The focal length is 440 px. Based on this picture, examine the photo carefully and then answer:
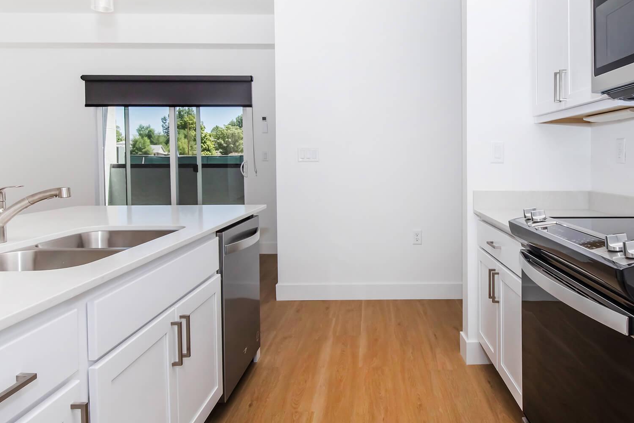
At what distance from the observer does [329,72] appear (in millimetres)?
3496

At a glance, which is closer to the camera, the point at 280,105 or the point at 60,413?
the point at 60,413

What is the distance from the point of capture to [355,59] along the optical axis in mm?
3466

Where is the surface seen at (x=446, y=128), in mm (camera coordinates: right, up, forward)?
(1069, 678, 3459)

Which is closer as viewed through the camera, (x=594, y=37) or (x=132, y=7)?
(x=594, y=37)

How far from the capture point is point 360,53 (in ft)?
11.3

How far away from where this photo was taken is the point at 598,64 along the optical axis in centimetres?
151

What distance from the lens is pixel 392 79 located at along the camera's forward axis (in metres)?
3.46

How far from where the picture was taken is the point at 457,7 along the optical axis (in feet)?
11.1

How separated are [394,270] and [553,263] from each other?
2.38 m

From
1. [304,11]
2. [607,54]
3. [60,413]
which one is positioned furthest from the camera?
[304,11]

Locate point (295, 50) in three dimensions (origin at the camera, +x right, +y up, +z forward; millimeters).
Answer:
(-147, 1291, 3505)

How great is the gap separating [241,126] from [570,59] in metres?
4.33

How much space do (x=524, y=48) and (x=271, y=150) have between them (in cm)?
394

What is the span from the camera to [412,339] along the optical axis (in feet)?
9.03

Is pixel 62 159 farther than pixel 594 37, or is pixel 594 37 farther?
pixel 62 159

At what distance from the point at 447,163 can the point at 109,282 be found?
2.83 meters

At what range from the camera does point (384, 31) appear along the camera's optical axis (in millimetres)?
3421

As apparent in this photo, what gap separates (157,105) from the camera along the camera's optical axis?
5.53m

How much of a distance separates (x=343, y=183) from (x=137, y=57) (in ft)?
11.7

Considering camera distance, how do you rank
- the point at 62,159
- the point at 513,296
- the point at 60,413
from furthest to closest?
the point at 62,159 → the point at 513,296 → the point at 60,413

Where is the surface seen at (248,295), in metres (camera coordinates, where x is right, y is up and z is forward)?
(-0.33, -0.42, 2.37)

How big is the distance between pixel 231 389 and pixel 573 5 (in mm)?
2303
